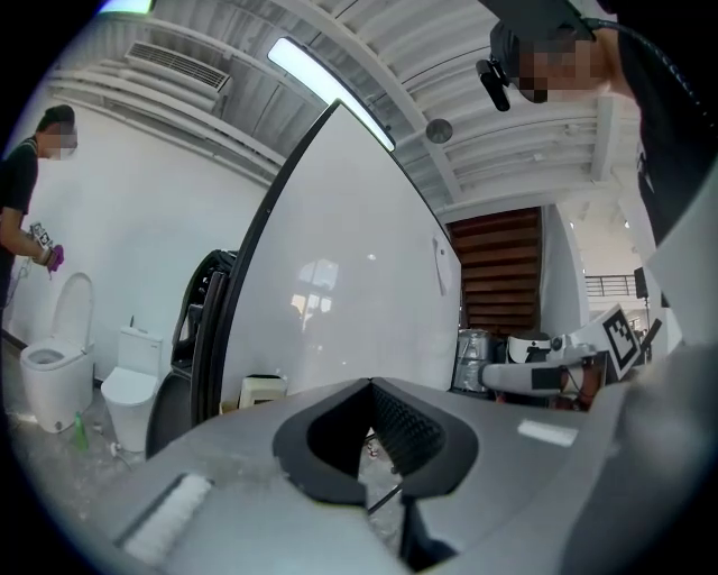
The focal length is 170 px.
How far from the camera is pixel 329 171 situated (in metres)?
0.322

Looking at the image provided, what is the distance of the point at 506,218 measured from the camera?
156.4cm

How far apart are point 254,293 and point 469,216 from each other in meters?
2.204

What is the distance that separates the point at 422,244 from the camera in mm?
649

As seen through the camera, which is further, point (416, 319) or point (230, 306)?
point (416, 319)

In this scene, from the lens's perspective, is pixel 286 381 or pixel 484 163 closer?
pixel 286 381

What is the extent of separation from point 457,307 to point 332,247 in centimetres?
99.5

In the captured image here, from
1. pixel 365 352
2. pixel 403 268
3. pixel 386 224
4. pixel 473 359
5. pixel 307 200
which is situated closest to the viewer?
pixel 307 200

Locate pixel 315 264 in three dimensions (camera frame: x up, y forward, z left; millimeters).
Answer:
(49, 302, 85)

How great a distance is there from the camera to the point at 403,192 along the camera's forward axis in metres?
0.556

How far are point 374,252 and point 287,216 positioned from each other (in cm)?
23.1

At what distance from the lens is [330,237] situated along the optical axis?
0.326 meters

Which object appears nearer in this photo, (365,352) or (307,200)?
(307,200)

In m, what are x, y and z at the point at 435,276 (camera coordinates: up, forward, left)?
(0.066, 0.743, -0.338)

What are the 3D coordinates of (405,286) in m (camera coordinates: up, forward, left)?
(0.014, 0.536, -0.139)

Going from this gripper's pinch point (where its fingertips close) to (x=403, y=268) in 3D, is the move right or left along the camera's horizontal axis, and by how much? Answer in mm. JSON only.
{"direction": "right", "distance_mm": 123}

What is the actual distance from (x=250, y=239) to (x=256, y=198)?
1806 millimetres

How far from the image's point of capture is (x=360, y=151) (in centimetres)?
39.8

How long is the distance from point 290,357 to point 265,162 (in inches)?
75.32

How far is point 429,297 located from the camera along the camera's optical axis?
680 millimetres

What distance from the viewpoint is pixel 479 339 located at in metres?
2.126

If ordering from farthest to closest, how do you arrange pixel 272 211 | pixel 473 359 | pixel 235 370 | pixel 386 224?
pixel 473 359, pixel 386 224, pixel 272 211, pixel 235 370

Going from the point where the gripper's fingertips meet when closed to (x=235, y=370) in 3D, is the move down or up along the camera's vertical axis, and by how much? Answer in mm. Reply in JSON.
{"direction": "down", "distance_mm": 58}

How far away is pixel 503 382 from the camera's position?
121 millimetres

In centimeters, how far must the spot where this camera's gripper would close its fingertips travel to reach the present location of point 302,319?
20.3

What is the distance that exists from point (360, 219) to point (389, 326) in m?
0.296

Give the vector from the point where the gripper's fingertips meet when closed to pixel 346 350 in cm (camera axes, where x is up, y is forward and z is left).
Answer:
(-7.5, 24.1, 4.3)
